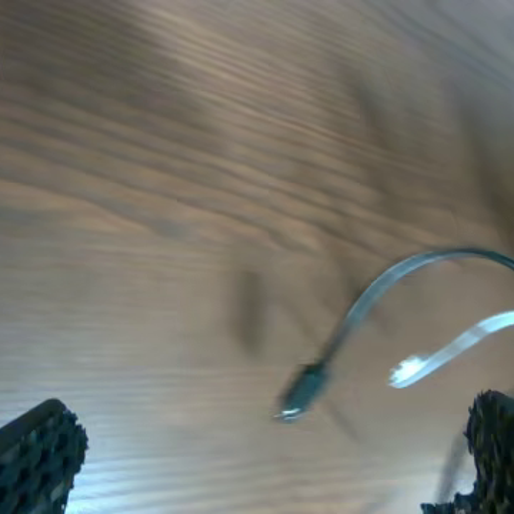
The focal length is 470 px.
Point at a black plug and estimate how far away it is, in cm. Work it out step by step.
Location: (307, 384)
Endpoints: (282, 420), (323, 363)
Size in pixels = sqrt((323 - 282)**2 + (420 - 363)**2) = 70 px
Actual size ~ 4.8 cm
Distance from the camera = focal length * actual size / size in pixels = 470 * 4.8 / 70 = 32.2 cm
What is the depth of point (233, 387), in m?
0.289
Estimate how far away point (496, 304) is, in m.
0.451
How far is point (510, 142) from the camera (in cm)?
47.7
